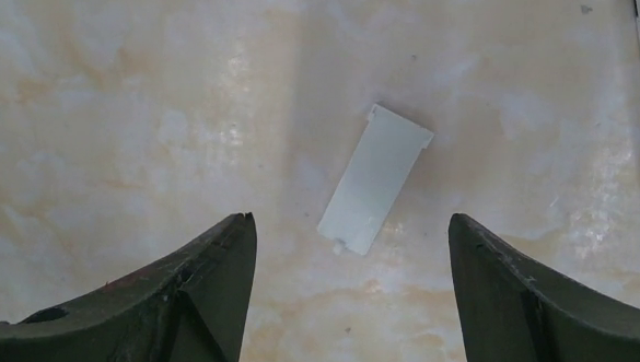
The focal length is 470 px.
[request] What's the depth to the point at (474, 174)? Answer in a sentence.
[reply] Its depth is about 18.5 cm.
[request] Need depth of the point at (313, 49) from the camera. Tell me briefly.
[reply] 18.8 cm from the camera.
[request] Need depth of the point at (516, 273) from the camera. Tell me briefly.
[reply] Roughly 9.1 cm.
[request] How far away does the point at (236, 148) sit from the point where this was shot? Tell me briefly.
[reply] Close to 20.8 cm.
[request] I'm trying to figure out if the point at (385, 81) or the point at (31, 91) is closer to the camera. Which? Tell me briefly.
[reply] Closer: the point at (385, 81)
[request] Let me know the depth of the point at (392, 119). Tell me briefly.
[reply] Looks like 18.8 cm.
